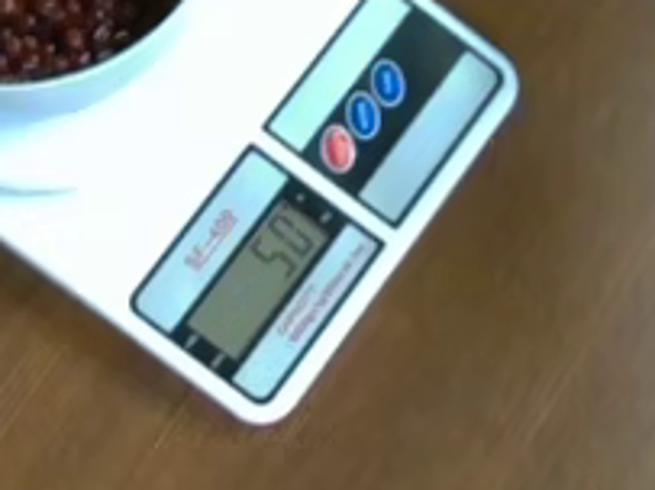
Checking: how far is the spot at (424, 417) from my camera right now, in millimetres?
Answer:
350 mm from the camera.
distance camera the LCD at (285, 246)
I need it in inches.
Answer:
Around 13.5 in.
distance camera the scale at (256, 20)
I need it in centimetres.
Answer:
The scale at (256, 20) sits about 35.7 cm away.
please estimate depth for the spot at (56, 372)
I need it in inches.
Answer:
The depth is 13.7 in.
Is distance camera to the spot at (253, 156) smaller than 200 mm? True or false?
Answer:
False
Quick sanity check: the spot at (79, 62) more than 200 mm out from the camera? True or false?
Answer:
True
